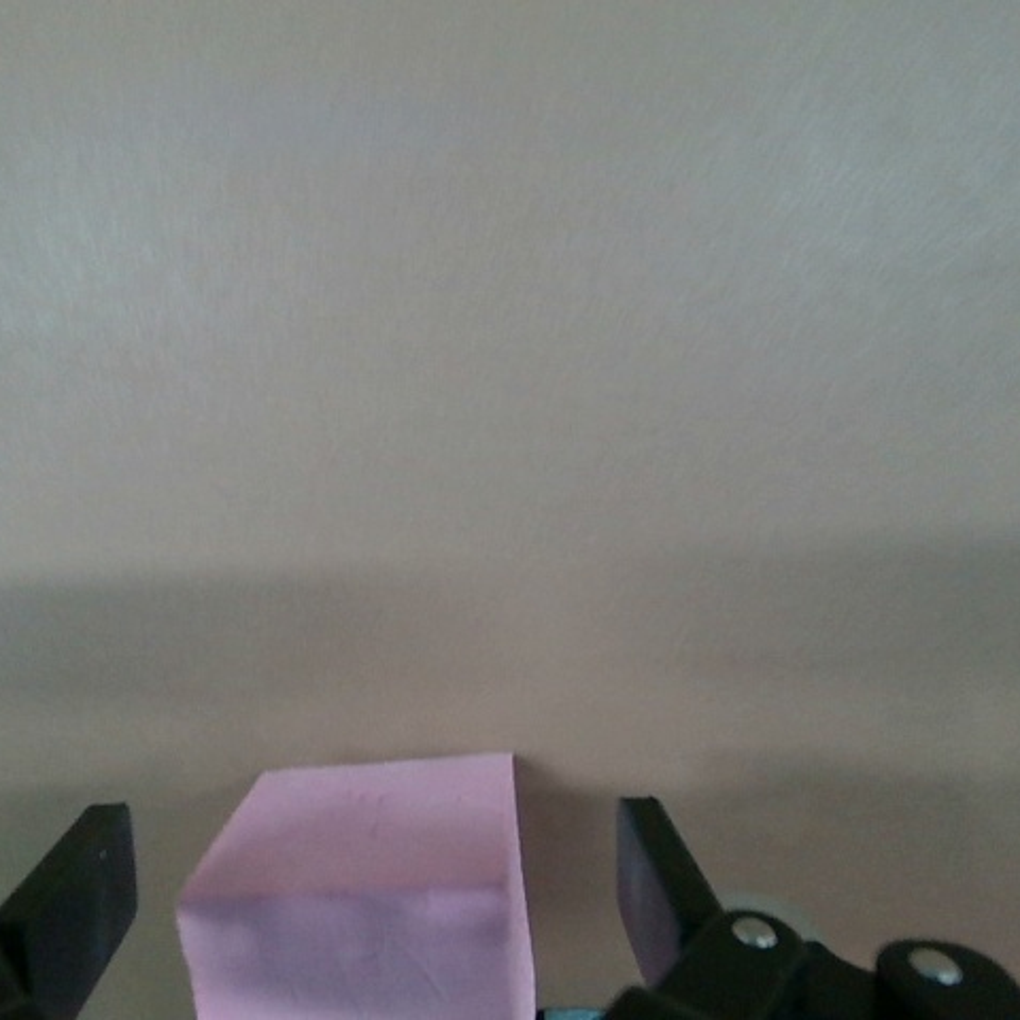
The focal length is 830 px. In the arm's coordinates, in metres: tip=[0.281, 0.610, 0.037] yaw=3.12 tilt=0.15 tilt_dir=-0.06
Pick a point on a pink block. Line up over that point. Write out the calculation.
Pink block: at (358, 891)
Spot straight below the gripper: (414, 730)
Error right in the image: about 0.000 m
Error up in the image: about -0.006 m
Image right, in the arm's axes = (cos(yaw), sin(yaw)) = (cos(3.12), sin(3.12)) = (-1.000, 0.022)
Image up, in the arm's axes = (-sin(yaw), cos(yaw)) = (-0.022, -1.000)
Move = error right * image right + error up * image up = 0.000 * (-1.000, 0.022) + (-0.006) * (-0.022, -1.000) = (0.000, 0.006) m
New position = tip + move = (0.281, 0.610) + (0.000, 0.006) = (0.281, 0.616) m
Length of the move = sqrt(0.000^2 + 0.006^2) = 0.006 m
Lined up already (within 0.02 m)? 0.006 < 0.02, so yes
